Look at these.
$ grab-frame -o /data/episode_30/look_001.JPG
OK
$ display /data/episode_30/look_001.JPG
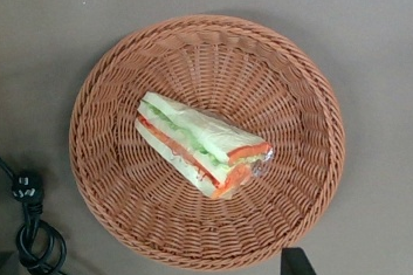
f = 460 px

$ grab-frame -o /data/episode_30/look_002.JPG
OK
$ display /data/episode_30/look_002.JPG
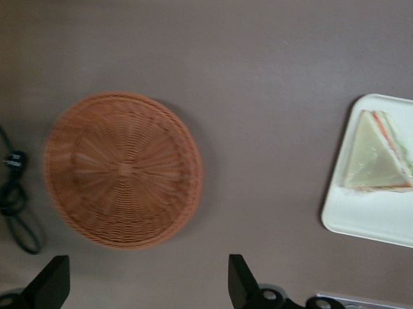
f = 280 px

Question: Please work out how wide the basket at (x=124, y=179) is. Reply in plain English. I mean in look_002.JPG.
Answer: Side to side, the width of the basket at (x=124, y=179) is about 289 mm.

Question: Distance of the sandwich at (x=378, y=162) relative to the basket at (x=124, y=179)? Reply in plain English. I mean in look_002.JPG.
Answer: distance from the basket at (x=124, y=179) to the sandwich at (x=378, y=162) is roughly 460 mm

